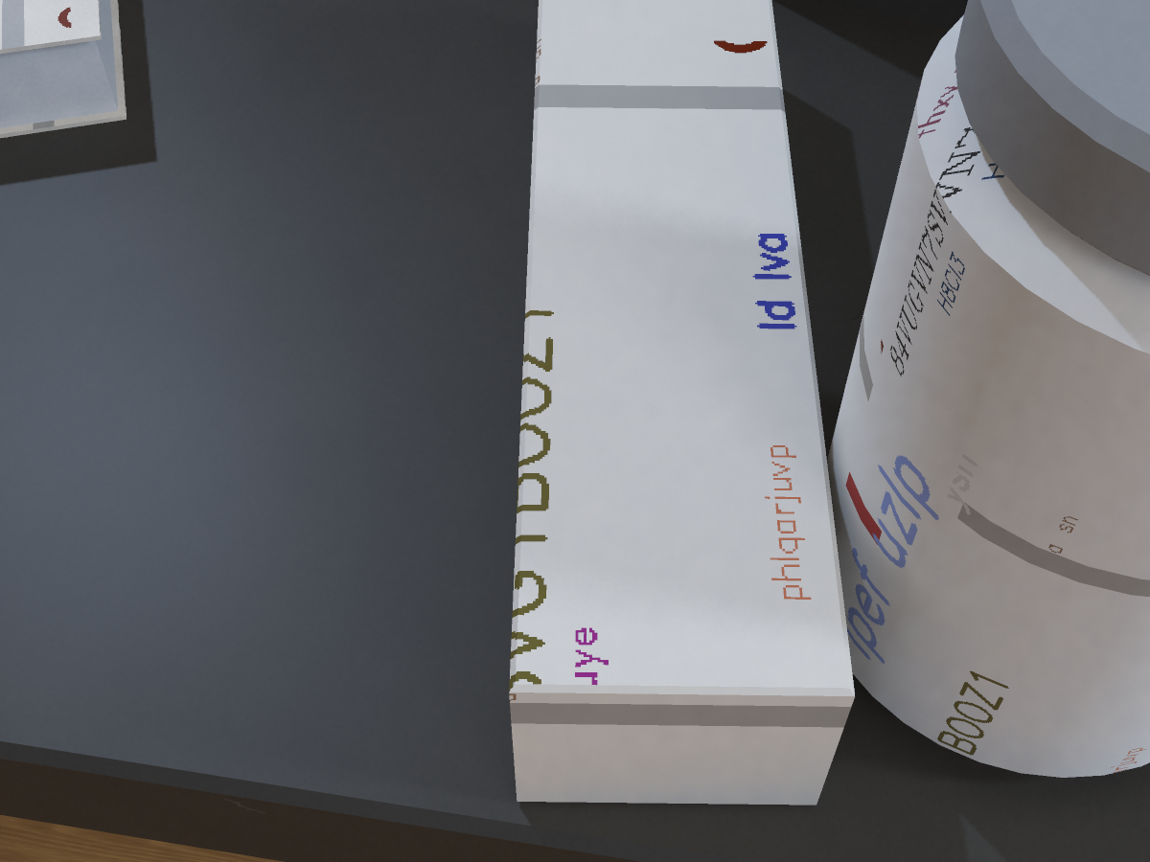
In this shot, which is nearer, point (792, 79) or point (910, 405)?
point (910, 405)

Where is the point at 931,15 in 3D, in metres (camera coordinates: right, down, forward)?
(0.082, -0.095, 0.326)

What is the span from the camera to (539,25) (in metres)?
0.27

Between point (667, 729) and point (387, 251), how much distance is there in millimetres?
129

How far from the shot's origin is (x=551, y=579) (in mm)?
194

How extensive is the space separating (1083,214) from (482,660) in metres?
0.12

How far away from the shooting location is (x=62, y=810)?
0.23 metres

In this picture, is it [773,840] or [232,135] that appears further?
[232,135]

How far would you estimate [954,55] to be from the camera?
0.535ft

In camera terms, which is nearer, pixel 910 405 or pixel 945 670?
pixel 910 405

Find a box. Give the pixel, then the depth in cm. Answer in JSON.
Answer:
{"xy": [670, 425], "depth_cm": 21.0}

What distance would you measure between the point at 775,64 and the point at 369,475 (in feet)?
0.35

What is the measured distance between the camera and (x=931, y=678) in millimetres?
202

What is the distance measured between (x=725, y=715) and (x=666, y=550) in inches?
0.94

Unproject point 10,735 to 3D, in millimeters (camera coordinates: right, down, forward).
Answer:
(-88, 47, 220)

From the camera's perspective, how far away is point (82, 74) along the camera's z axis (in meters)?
0.30

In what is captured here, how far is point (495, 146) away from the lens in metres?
0.30

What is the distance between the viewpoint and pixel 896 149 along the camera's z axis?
0.30 metres
